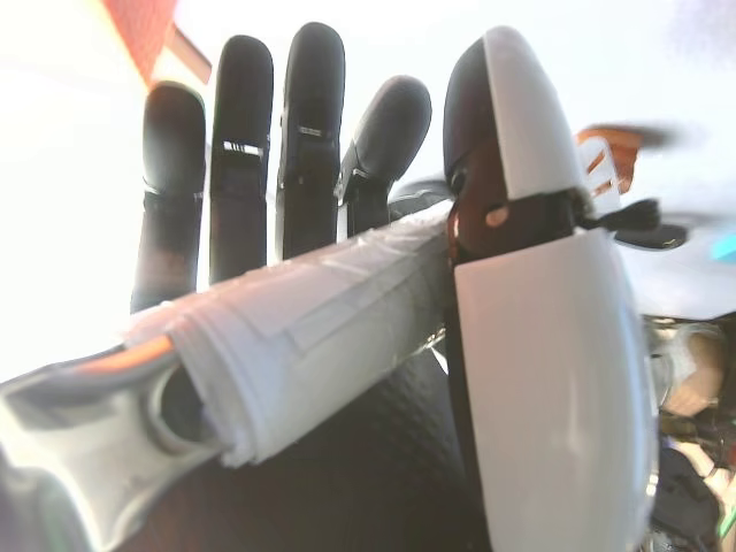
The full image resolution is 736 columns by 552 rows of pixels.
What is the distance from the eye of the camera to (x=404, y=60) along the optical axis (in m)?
0.202

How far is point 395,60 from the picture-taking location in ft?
0.666

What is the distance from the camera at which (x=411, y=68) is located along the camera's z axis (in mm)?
206

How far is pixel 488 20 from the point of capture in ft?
0.541

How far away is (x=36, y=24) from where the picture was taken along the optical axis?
0.613 feet
